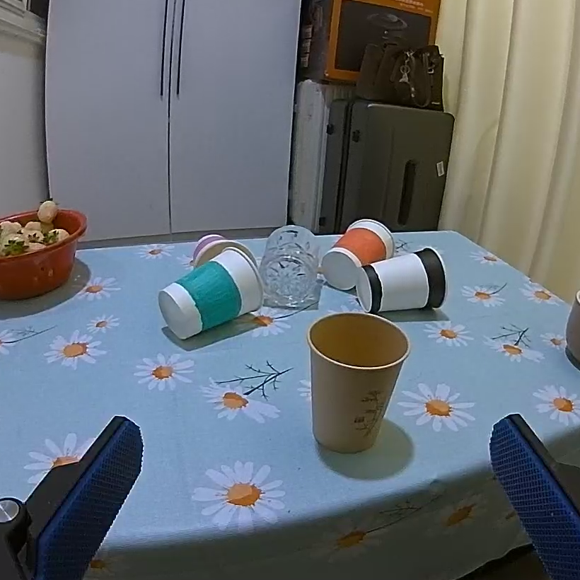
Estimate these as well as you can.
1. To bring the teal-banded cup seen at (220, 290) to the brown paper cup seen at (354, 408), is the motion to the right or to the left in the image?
Right
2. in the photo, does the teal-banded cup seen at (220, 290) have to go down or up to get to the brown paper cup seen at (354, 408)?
Down
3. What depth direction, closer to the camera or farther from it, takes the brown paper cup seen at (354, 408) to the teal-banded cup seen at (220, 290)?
Farther
